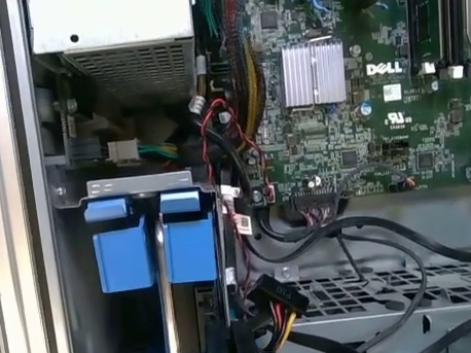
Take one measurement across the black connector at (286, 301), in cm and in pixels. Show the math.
Physical size ~ 2.4 cm
Opposite edges: (253, 286), (306, 310)
Size in pixels = sqrt((306 - 253)**2 + (310 - 286)**2) = 58 px
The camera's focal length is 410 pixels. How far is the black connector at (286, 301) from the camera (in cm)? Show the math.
Distance from the camera = focal length * physical size / size in pixels = 410 * 2.4 / 58 = 17.0 cm
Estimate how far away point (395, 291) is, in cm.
26.9
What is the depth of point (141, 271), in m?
0.174
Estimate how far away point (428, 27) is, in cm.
27.4
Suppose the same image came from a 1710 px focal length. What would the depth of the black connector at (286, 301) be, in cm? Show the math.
Distance from the camera = focal length * physical size / size in pixels = 1710 * 2.4 / 58 = 70.8 cm
